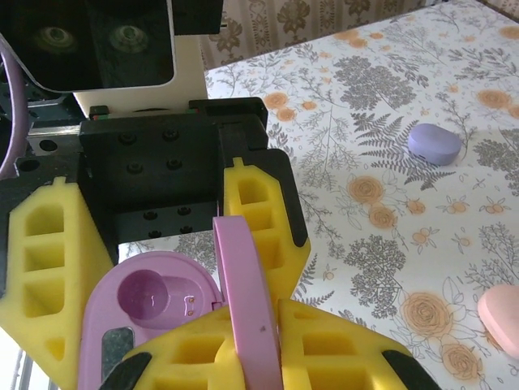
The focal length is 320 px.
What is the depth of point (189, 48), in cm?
11.7
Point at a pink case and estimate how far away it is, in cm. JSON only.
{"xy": [498, 305], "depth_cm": 25.6}
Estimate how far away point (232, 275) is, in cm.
6.7
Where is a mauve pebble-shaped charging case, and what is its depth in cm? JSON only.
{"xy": [431, 142], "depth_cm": 36.9}
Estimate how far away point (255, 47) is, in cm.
66.3
